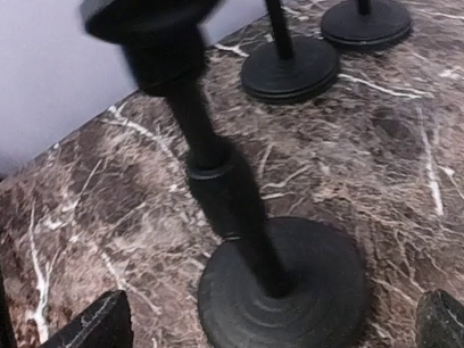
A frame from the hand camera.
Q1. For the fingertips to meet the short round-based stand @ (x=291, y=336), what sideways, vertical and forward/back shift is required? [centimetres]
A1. right: 1.0 centimeters, down: 11.1 centimeters, forward: 6.4 centimeters

